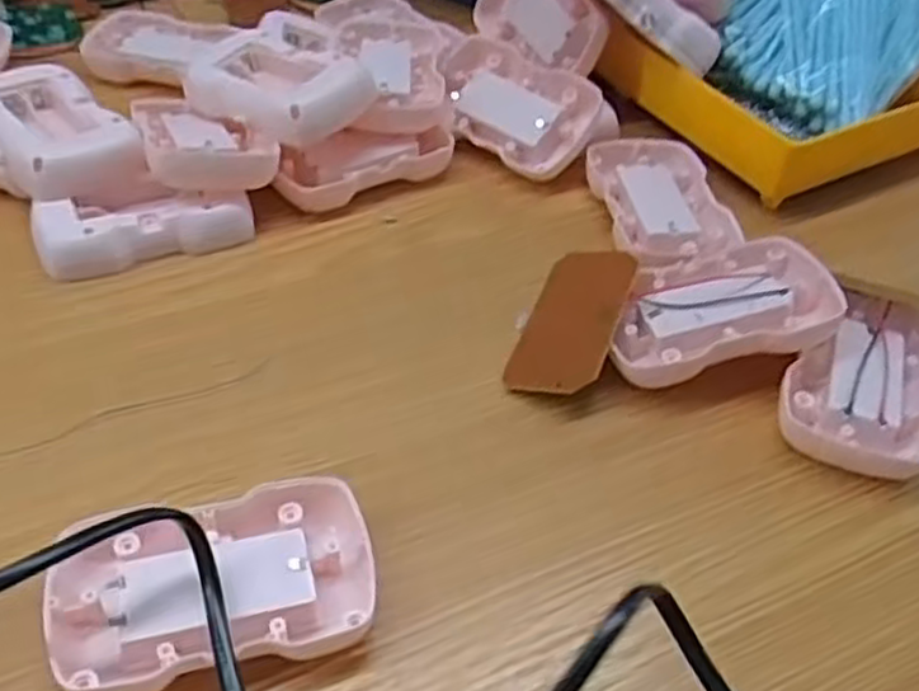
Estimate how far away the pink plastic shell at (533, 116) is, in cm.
45.0
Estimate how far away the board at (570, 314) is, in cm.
34.8
